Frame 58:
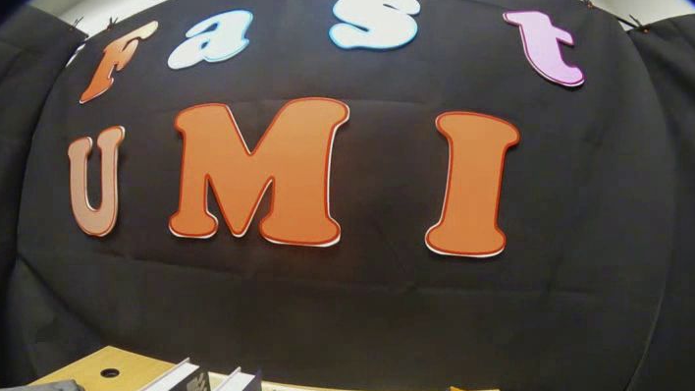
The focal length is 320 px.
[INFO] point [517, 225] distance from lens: 54 cm
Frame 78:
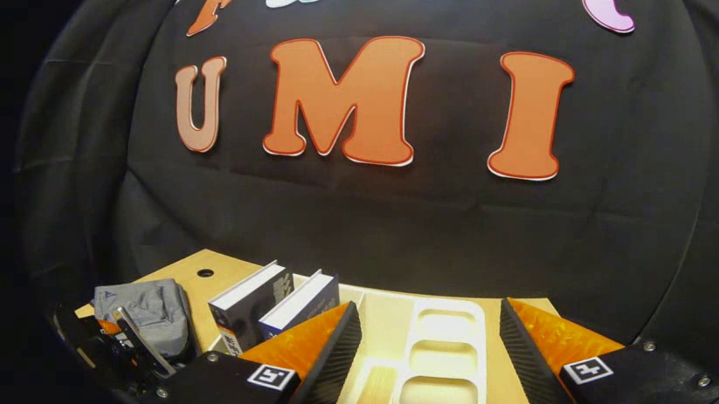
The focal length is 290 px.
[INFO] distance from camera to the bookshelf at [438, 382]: 25 cm
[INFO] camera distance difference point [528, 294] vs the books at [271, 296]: 25 cm
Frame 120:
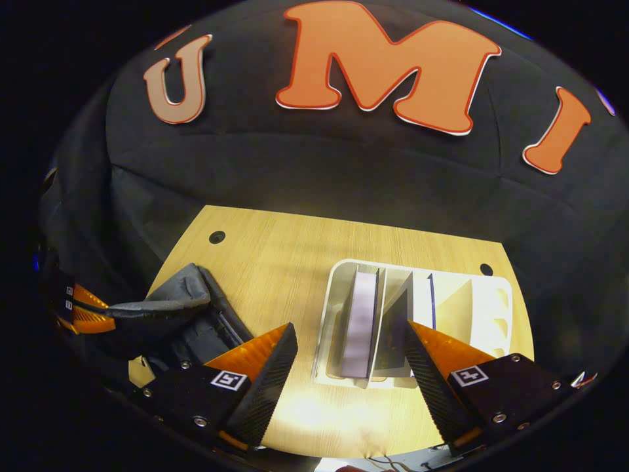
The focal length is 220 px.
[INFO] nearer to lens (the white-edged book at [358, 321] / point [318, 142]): The white-edged book at [358, 321]
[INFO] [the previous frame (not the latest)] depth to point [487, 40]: 43 cm
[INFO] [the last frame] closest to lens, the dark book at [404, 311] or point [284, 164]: The dark book at [404, 311]
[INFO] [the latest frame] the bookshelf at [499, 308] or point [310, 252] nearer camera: The bookshelf at [499, 308]
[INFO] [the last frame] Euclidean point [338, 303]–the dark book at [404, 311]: 21 cm
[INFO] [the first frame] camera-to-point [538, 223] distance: 54 cm
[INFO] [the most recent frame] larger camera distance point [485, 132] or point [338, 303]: Point [338, 303]
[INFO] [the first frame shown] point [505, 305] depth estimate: 54 cm
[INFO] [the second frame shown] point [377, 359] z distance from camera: 45 cm
